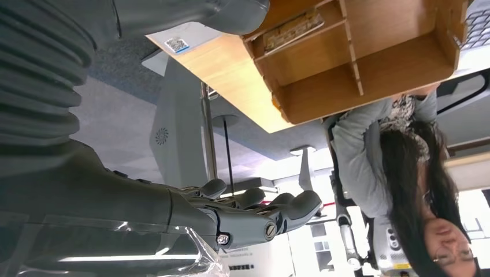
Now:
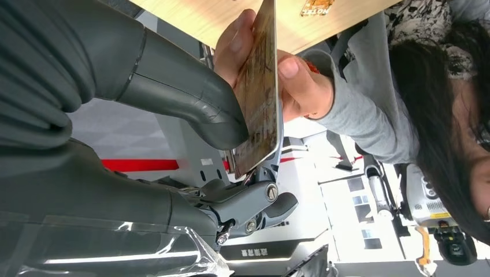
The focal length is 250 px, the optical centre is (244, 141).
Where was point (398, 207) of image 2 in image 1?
[364, 256]
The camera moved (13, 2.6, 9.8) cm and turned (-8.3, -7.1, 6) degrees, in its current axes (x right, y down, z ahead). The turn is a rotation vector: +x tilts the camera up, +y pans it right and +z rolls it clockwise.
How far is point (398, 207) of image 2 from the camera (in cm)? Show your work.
Same point in image 1: (364, 256)
Lens distortion: small
Corrected for the turn = (364, 256) rotated by (8.3, 7.1, -6) degrees = (407, 206)
Shift in x = 407 - 398 = 9 px, too small to triangulate
Estimated depth ~ 167.4 cm
